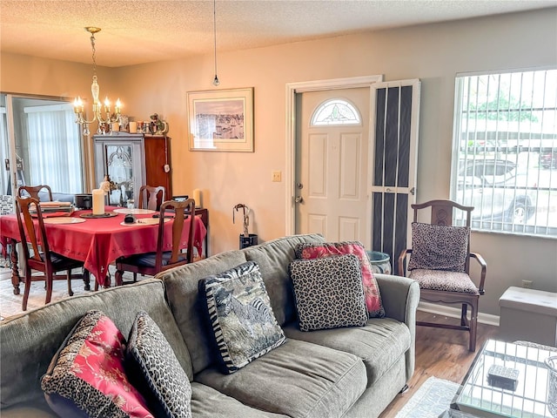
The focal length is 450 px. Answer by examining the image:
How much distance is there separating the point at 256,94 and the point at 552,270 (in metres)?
3.16

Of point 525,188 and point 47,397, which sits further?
point 525,188

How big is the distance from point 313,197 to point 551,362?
2.89 metres

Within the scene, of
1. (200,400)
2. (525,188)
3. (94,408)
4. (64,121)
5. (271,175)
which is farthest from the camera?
(64,121)

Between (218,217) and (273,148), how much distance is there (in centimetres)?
112

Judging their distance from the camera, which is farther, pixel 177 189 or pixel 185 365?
pixel 177 189

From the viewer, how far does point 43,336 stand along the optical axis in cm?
143

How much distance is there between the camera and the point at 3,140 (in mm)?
5605

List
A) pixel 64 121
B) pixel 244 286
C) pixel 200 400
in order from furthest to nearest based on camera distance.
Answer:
pixel 64 121 → pixel 244 286 → pixel 200 400

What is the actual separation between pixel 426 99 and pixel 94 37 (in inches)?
122

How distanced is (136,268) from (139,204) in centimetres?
135

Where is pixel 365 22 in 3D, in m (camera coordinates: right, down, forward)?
(0.72, -1.53, 3.66)

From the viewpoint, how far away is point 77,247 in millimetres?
3395

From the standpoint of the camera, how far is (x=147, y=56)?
5.16 meters

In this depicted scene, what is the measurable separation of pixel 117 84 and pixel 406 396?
17.0ft

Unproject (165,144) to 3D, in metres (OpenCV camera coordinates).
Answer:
(-1.38, -0.79, 5.47)

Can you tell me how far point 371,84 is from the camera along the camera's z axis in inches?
157

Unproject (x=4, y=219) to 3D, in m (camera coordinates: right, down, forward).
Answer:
(-2.45, 0.10, 4.00)

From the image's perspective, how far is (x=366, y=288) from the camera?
98.7 inches

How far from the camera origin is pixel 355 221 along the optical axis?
429 cm

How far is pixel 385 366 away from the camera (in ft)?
7.07

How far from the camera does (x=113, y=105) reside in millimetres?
5785

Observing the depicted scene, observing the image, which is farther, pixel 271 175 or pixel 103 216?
pixel 271 175
